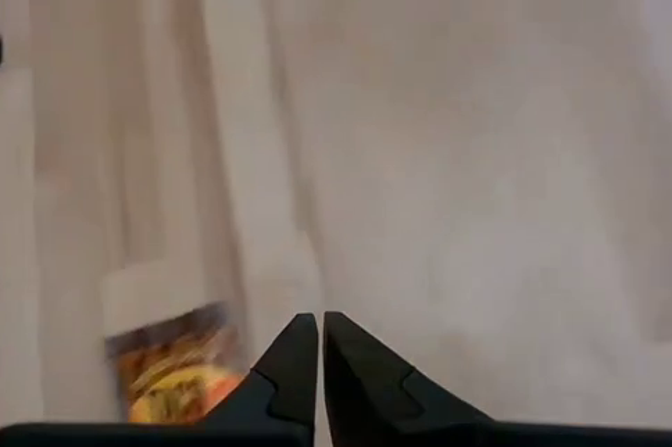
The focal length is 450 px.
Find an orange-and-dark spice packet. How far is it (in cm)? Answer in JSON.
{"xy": [178, 356], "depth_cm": 25.1}
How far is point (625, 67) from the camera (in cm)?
23.2
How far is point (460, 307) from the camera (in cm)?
22.8
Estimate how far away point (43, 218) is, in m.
0.303
